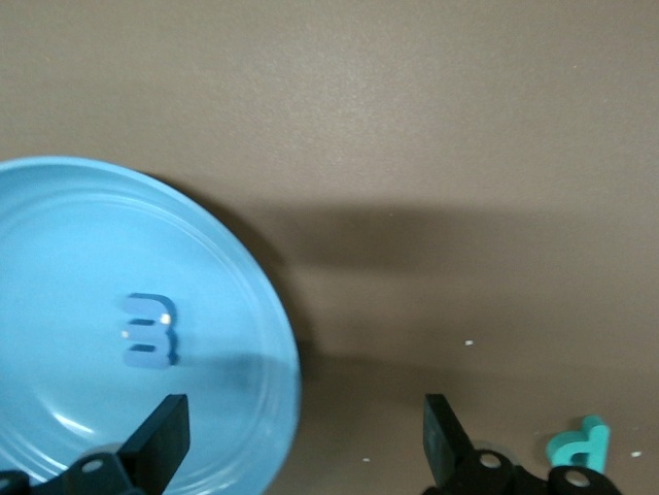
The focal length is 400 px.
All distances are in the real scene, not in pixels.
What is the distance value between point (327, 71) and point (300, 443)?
0.19 metres

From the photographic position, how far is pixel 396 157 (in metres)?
0.18

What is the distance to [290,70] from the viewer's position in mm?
175

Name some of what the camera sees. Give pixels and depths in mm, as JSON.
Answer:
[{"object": "blue plate", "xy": [62, 257], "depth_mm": 192}]

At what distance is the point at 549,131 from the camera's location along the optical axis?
0.17 meters

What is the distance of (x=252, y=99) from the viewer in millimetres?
179

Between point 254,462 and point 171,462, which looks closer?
point 171,462

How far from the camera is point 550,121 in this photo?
6.84 inches

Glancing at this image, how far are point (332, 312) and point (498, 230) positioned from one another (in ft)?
0.29

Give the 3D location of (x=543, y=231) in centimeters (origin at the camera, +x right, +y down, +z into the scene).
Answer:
(9.8, -1.0, 18.4)

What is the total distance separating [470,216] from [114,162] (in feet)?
0.55

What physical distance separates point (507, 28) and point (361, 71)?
0.207ft

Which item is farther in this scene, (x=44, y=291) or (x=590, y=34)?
(x=44, y=291)

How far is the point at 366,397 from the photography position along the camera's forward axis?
0.21 m

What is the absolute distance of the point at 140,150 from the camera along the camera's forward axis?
186 mm

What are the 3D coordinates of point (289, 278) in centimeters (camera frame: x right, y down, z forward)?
(-2.1, 1.3, 19.5)

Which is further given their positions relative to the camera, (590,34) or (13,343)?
(13,343)

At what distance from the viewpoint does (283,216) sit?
0.618 feet
